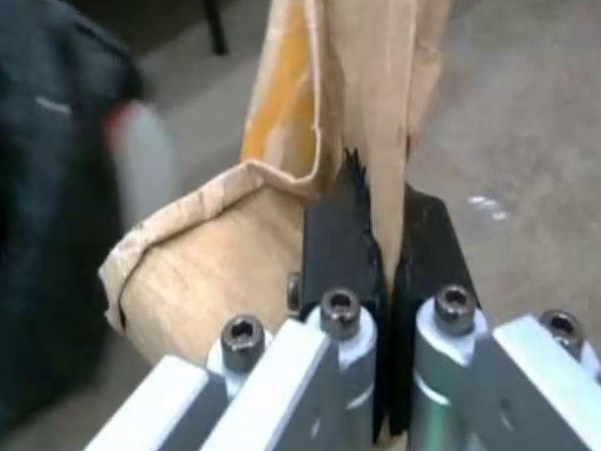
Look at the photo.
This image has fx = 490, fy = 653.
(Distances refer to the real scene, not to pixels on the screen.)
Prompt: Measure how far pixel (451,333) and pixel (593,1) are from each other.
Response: 983 mm

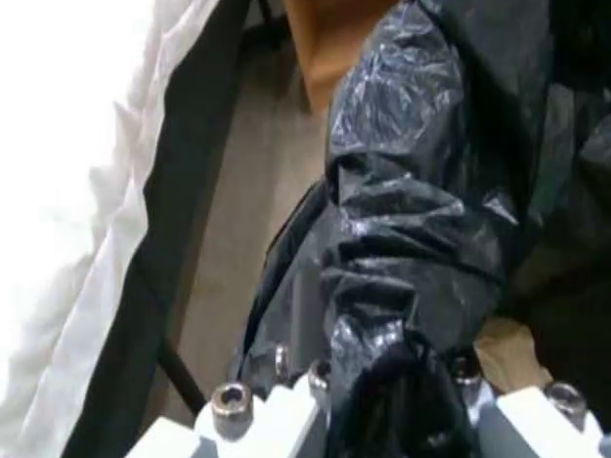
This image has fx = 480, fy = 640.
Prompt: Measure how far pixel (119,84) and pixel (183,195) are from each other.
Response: 250 mm

